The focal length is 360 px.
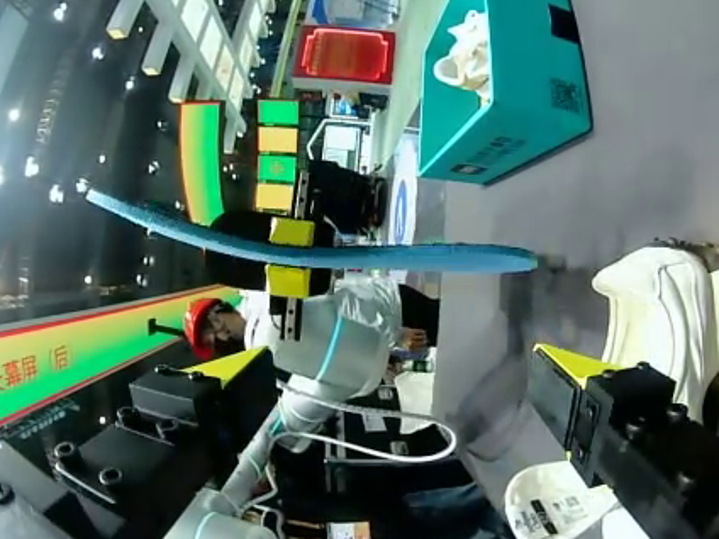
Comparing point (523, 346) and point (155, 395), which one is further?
point (523, 346)

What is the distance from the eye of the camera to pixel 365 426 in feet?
7.733

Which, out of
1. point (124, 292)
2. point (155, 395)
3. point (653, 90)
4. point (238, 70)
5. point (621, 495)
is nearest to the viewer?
point (621, 495)

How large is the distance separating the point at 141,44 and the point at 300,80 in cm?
373.1

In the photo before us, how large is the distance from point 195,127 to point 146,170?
1.381 m

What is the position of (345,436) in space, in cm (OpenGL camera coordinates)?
(-12.1, -112.3, -223.1)

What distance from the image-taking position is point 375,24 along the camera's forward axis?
262.05 inches

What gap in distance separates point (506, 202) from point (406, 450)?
1983mm

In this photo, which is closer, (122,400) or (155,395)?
(155,395)

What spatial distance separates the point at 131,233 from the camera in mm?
6286

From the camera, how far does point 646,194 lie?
0.855 ft

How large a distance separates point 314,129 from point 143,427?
8.397 meters

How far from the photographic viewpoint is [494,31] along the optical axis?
0.325 meters

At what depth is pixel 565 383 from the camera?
0.272 ft

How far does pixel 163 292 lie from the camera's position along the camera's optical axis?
24.362ft

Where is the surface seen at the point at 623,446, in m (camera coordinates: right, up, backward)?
(0.053, -0.040, -0.054)

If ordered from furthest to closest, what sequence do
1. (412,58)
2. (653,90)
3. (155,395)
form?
(412,58) → (653,90) → (155,395)

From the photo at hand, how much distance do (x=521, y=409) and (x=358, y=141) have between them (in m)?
7.844

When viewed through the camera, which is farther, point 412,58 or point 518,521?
point 412,58

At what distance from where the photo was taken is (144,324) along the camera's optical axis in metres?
6.462

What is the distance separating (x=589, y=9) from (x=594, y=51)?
68mm

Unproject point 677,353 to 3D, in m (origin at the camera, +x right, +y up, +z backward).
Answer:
(0.192, -0.061, -0.153)

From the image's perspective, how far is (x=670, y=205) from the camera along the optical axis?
22.9 cm
